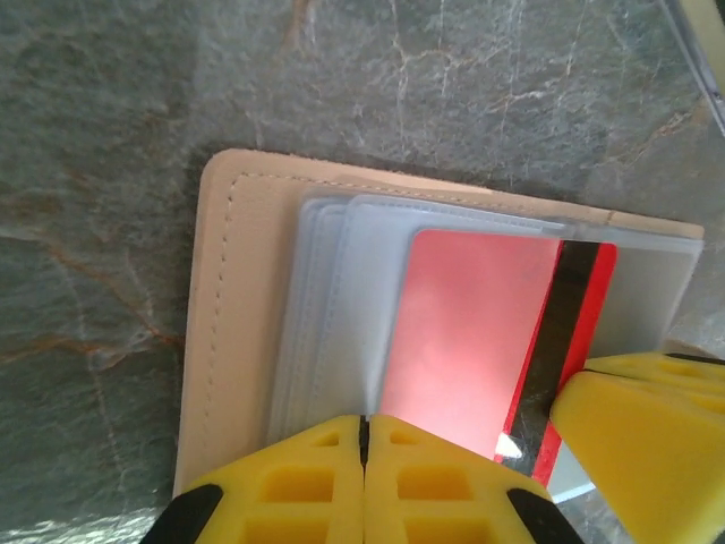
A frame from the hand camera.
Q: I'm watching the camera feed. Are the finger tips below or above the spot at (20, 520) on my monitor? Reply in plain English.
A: The finger tips appear above the spot at (20, 520) in the photo.
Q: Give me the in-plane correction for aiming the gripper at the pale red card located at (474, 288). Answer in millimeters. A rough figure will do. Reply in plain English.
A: Go 24 mm right and 27 mm up.
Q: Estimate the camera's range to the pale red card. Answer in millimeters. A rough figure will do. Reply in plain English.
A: Depth: 96 mm.
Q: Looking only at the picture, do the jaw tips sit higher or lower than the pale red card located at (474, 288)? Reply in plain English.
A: The jaw tips are lower in the picture.
